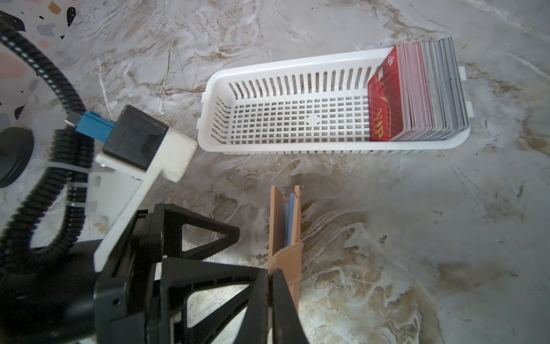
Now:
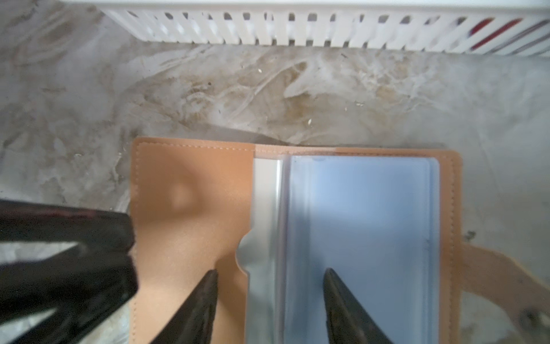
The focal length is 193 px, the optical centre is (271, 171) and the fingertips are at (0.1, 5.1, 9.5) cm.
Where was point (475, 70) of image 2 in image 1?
[376, 159]
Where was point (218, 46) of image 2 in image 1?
[259, 154]
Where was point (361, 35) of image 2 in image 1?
[321, 148]
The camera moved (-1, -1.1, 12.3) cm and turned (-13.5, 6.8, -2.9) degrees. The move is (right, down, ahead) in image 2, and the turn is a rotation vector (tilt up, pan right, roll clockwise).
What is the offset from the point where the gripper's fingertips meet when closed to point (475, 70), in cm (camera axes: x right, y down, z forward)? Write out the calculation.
Same point in image 1: (376, 159)
Lens distortion: small
Corrected for the turn = (376, 159) rotated by (13.5, -6.8, 2.9) degrees = (353, 119)
Shift in x = 353 − 475 = -122 px
Pixels from centre = 353 − 271 = 82 px
Depth = (focal length × move right − pixels from centre × move ahead) / shift = (193 × (-1) − 82 × 12.3) / (-122) = (-193 − 1008.6) / (-122) = -1201.6 / (-122) = 9.8 cm
Right of the camera ≈ 10.5 cm
Down from the camera ≈ -4.8 cm
From the fingertips = (right, down, depth) − fingertips = (10.5, -4.8, 9.8) − (0.1, 5.1, 9.5) = (10.4, -9.9, 0.3) cm
Between the fingers? no
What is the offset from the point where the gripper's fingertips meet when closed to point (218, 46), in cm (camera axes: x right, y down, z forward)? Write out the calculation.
Same point in image 1: (259, 154)
Lens distortion: small
Corrected for the turn = (259, 154) rotated by (13.5, -6.8, 2.9) degrees = (237, 104)
Shift in y = 104 − 46 = 58 px
Pixels from centre = 104 − 171 = -67 px
Depth = (focal length × move down − pixels from centre × move ahead) / shift = (193 × (-1.1) − (-67) × 12.3) / 58 = (-212.3 − (-824.1)) / 58 = 611.8 / 58 = 10.5 cm
Right of the camera ≈ -2.9 cm
Down from the camera ≈ -6.3 cm
From the fingertips = (right, down, depth) − fingertips = (-2.9, -6.3, 10.5) − (0.1, 5.1, 9.5) = (-3.0, -11.4, 1.0) cm
Between the fingers? no
